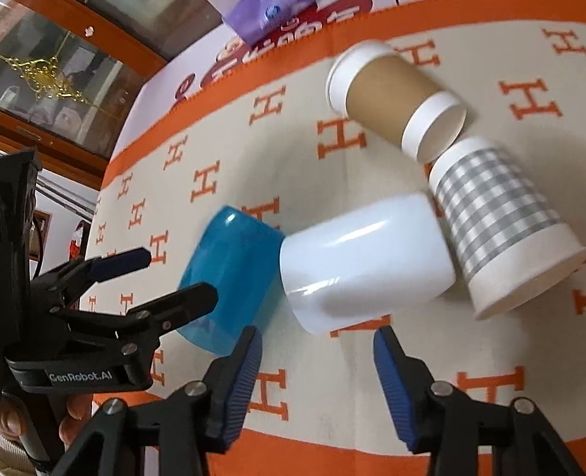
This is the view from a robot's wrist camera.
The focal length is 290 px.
nearest pick (the spot at (147, 350), the spot at (329, 342)):
The spot at (147, 350)
depth at the spot at (117, 406):
6 centimeters
the spot at (91, 233) behind the spot at (226, 315) (depth):
35 centimeters
Distance (the spot at (393, 183), the spot at (329, 342)):
12 centimeters
straight-line distance the spot at (91, 233) to the spot at (147, 350):
60 centimeters
